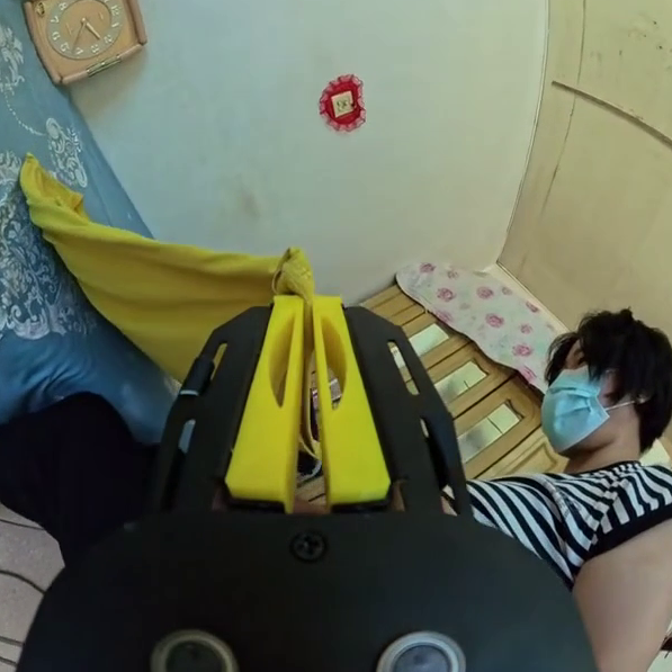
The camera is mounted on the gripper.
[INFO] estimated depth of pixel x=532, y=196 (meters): 2.8
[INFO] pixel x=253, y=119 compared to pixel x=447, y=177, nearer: pixel x=253, y=119
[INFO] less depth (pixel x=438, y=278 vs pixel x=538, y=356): pixel x=538, y=356
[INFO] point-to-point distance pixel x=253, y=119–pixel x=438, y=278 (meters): 2.2
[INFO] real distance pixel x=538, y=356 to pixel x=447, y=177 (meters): 1.6
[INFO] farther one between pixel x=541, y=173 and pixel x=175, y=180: pixel x=541, y=173
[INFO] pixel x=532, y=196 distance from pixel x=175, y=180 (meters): 3.4
